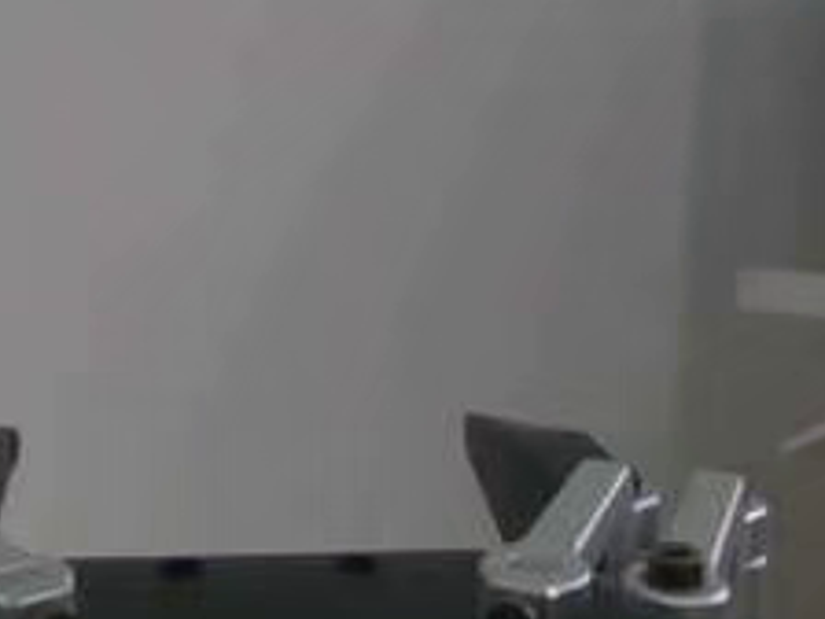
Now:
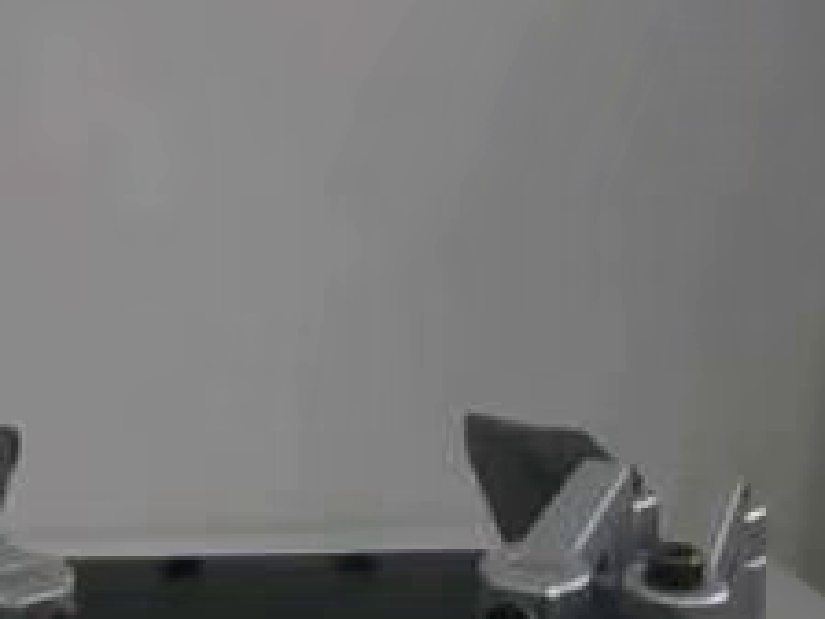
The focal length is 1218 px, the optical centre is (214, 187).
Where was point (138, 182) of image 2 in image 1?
out of view
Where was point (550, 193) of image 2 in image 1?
[314, 375]
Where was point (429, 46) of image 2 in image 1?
[192, 215]
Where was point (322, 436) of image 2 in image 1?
out of view
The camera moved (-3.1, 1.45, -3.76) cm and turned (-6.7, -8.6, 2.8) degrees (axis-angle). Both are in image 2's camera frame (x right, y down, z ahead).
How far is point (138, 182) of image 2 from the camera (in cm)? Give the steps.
In image 1: out of view, so can't triangulate
Depth: about 56.0 cm
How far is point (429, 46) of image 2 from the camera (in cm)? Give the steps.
In image 1: (192, 215)
Lens distortion: small
With the camera's turn undone = (192, 215) rotated by (6.7, 8.6, -2.8) degrees = (374, 68)
Shift in x = 374 - 429 = -55 px
Pixels from centre = 374 - 214 = 160 px
Depth = (focal length * move right - pixels from centre * move ahead) / shift = (1218 * (-3.1) - 160 * (-3.76)) / (-55) = (-3775.8 - (-601.6)) / (-55) = -3174.2 / (-55) = 57.7 cm
